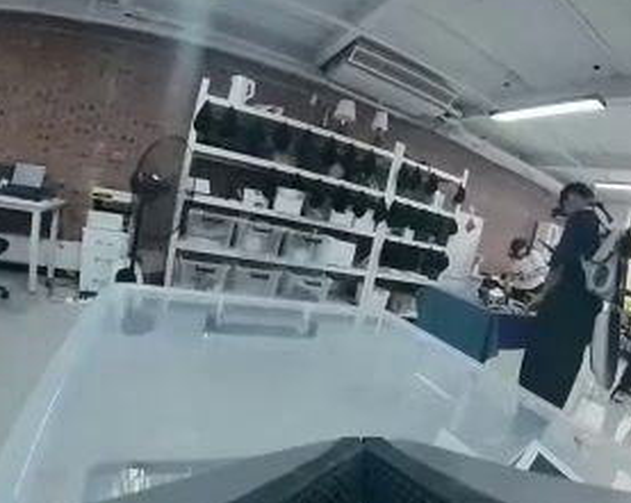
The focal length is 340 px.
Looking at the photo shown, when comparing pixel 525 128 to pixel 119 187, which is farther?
pixel 525 128

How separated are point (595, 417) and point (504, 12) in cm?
332.8

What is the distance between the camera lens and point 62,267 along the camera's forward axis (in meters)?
3.037

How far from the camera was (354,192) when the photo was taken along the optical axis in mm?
3451

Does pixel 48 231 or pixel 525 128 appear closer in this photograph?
pixel 48 231

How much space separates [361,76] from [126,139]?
7.977 feet

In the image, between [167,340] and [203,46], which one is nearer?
[167,340]

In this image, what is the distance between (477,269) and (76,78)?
5.383 m

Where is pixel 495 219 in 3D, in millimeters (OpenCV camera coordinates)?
(2671, -496, 4694)

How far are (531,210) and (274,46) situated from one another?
14.864 feet

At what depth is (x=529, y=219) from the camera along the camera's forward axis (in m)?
4.965

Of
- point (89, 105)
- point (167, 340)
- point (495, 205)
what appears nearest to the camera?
point (167, 340)

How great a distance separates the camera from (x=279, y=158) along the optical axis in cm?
314.1

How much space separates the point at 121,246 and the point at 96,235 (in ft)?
0.780

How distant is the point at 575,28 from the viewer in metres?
1.890

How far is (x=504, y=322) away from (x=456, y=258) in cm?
258.8

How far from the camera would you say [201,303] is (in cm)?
45.9

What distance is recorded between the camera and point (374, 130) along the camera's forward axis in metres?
3.427

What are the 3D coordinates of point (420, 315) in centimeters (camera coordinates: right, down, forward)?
(71.3, 43.8, 224.8)

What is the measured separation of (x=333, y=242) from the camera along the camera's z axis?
3.380m

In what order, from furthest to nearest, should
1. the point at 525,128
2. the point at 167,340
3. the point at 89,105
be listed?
the point at 525,128 → the point at 89,105 → the point at 167,340

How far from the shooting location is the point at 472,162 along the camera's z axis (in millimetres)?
4394

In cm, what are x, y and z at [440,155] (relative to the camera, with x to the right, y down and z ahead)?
(160.9, -126.3, 420.2)
